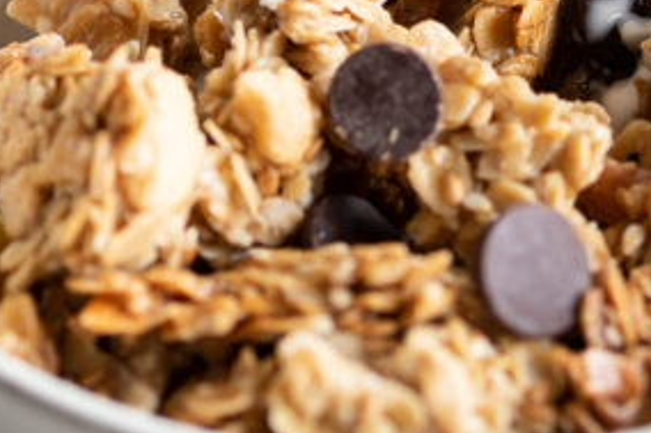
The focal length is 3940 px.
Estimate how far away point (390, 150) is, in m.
0.409
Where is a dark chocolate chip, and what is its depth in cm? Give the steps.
Pixel: (532, 271)
Edge pixels: (523, 205), (544, 337)
Size in pixels = √((544 − 523)² + (337 − 205)²) = 134 px
Actual size ≈ 1.3 cm
Depth = focal length × actual size / size in pixels = 3940 × 1.3 / 134 = 38.2 cm
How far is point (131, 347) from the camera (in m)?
0.400
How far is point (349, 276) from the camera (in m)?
0.397
